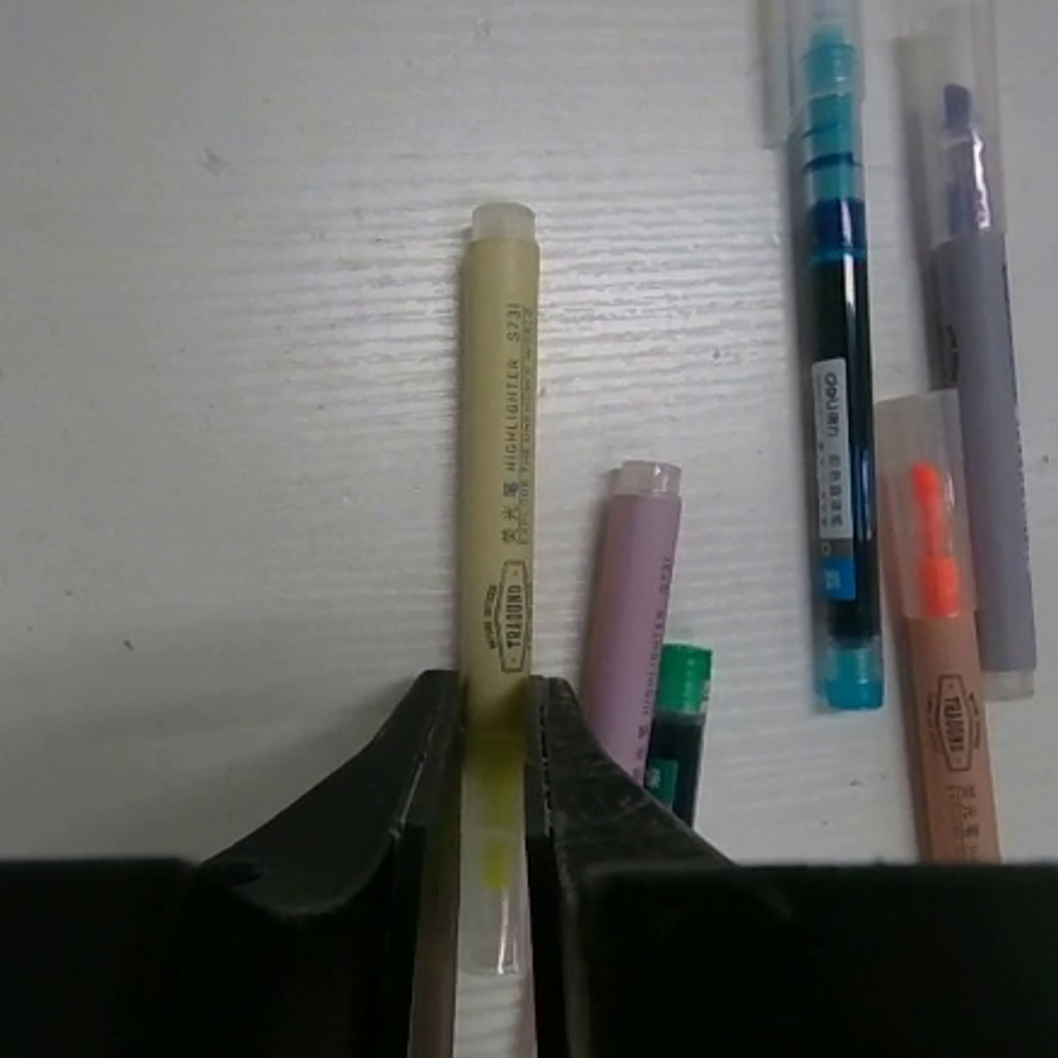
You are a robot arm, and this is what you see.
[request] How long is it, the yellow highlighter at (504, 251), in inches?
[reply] 4.5in
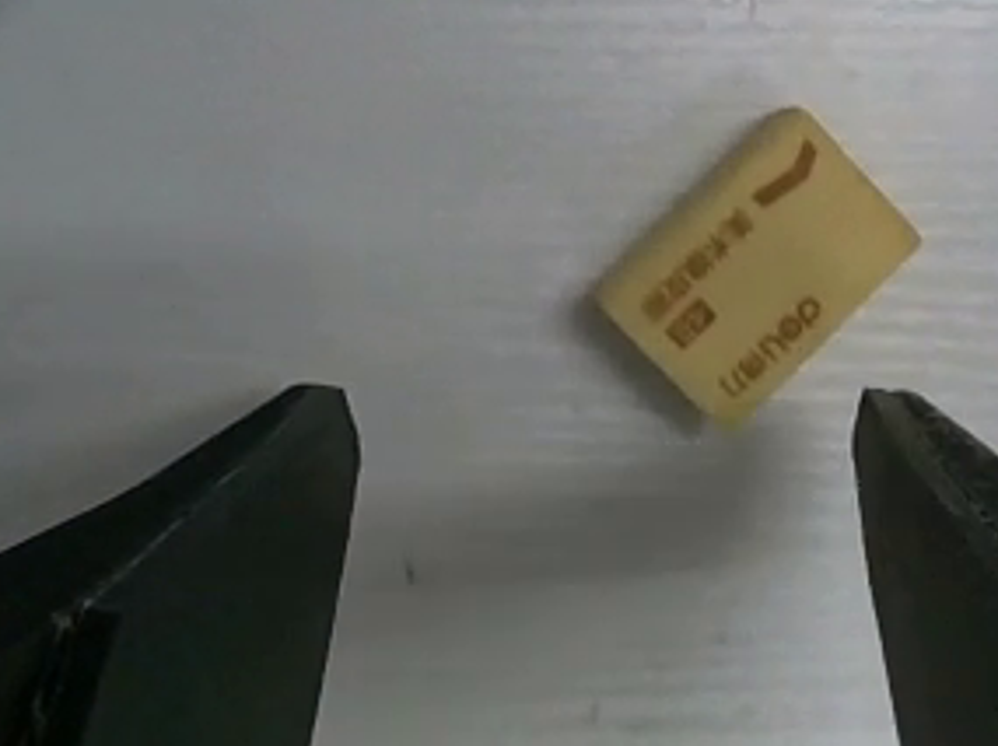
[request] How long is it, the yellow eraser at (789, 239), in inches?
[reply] 1.2in
